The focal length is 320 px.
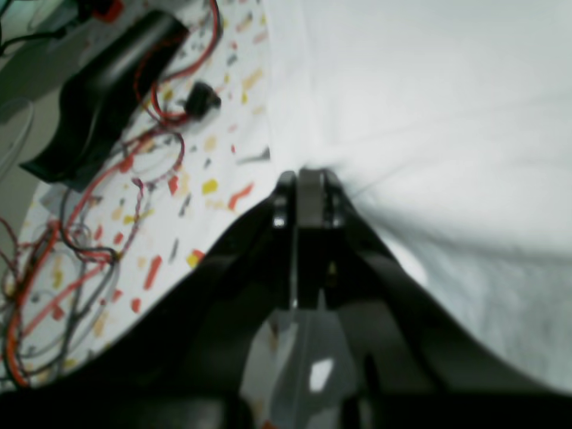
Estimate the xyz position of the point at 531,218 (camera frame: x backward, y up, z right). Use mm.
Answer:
(-109, -2, 87)

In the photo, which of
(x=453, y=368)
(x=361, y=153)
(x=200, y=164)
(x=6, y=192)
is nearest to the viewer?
(x=453, y=368)

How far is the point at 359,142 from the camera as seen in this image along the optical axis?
0.523ft

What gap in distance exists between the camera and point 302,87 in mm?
198

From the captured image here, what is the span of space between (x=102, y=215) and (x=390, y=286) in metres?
0.245

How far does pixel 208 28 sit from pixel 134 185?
15.2cm

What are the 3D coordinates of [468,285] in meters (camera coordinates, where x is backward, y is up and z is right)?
(-0.112, -0.025, 0.066)

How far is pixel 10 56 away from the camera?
23.31 inches

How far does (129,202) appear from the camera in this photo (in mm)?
243

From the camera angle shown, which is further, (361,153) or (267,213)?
(361,153)

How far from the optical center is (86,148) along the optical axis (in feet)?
0.857

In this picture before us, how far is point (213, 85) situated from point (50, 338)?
0.690 feet

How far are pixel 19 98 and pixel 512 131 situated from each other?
58.6 cm

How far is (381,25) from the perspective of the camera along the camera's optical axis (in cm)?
18.3

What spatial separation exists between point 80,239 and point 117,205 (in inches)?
1.58

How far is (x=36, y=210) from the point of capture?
0.308 metres

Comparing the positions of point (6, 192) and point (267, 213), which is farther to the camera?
point (6, 192)

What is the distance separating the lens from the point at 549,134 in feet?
0.380

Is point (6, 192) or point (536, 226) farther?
point (6, 192)

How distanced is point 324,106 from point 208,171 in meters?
0.084

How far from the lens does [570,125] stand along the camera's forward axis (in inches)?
4.46

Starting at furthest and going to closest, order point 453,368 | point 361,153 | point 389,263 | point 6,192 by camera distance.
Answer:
point 6,192
point 361,153
point 389,263
point 453,368

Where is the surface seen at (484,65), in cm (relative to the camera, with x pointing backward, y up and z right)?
(-14.1, 6.7, 9.0)
